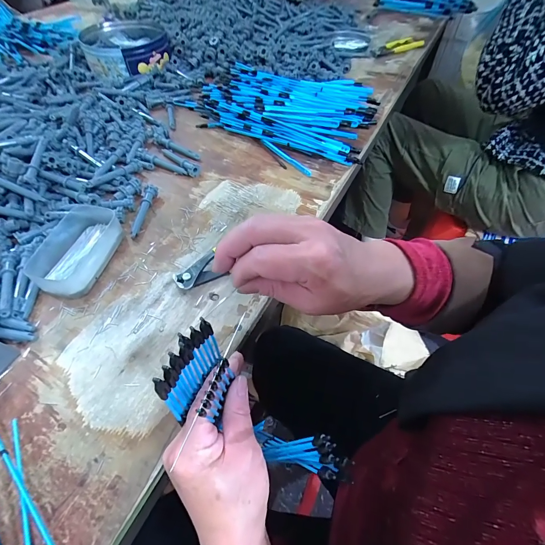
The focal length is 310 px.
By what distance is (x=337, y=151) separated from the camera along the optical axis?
53.3 cm

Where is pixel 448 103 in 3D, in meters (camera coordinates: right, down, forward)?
(0.570, -0.546, 1.002)

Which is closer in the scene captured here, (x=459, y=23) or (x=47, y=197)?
(x=47, y=197)

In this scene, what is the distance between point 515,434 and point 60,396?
361mm

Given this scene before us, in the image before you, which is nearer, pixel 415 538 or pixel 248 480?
pixel 415 538

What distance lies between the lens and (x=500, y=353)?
189mm

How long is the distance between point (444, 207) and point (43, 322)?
891 millimetres

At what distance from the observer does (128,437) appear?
278 mm

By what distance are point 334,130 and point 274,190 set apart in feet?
0.567

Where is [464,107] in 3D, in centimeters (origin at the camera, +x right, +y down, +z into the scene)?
(62.8, -54.0, 101.4)

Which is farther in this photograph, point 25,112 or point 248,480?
point 25,112

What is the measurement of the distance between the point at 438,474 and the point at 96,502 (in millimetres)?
257

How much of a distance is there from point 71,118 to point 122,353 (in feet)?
1.421

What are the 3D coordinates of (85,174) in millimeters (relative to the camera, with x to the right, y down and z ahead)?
(-307, -161, 509)

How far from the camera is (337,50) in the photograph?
0.790 m

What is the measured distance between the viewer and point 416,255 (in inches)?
9.69

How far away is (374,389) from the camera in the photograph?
431mm

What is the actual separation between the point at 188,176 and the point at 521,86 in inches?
24.16

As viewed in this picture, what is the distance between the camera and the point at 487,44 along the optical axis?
1.963ft

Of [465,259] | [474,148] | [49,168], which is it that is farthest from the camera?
[474,148]

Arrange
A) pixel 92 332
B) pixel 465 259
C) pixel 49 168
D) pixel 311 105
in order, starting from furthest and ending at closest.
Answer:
pixel 311 105 → pixel 49 168 → pixel 92 332 → pixel 465 259

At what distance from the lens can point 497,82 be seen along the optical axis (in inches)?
22.41

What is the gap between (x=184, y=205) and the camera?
47.0 cm
